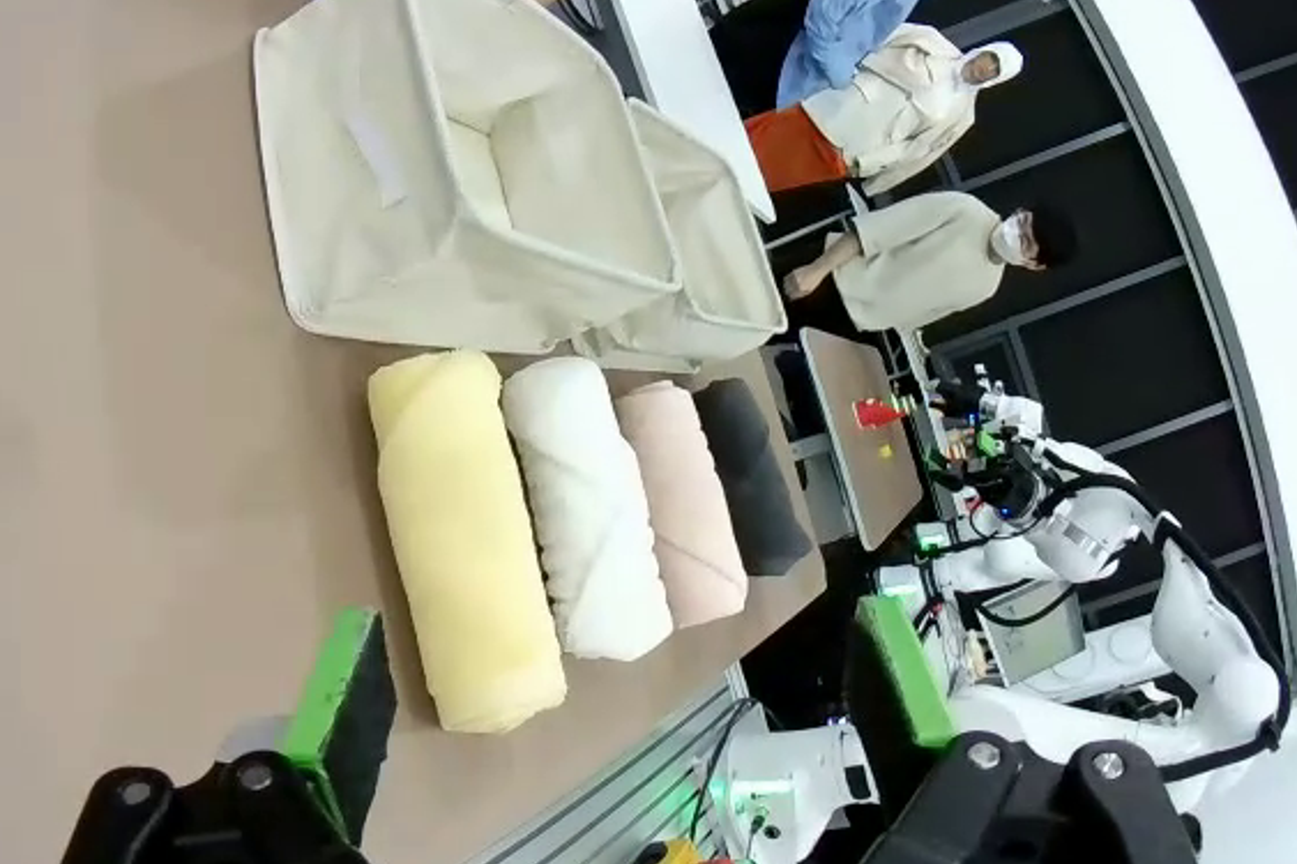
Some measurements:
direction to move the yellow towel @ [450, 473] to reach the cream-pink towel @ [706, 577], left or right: right
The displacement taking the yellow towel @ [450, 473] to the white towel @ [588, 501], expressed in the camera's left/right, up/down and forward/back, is 7.2 centimeters to the right, 2.9 centimeters down and 11.0 centimeters forward.
